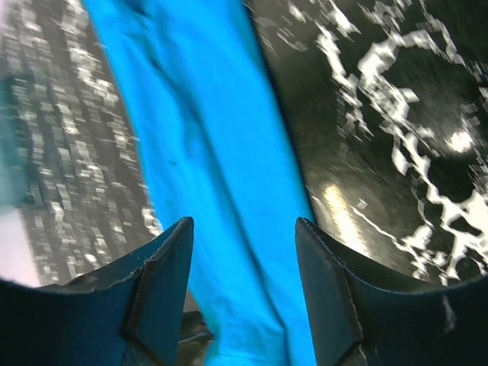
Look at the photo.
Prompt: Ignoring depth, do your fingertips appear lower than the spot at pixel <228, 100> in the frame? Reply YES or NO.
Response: YES

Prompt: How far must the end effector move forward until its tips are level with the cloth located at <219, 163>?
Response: 5in

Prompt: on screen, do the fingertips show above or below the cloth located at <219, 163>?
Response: below

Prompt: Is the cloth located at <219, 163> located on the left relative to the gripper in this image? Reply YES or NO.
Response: YES

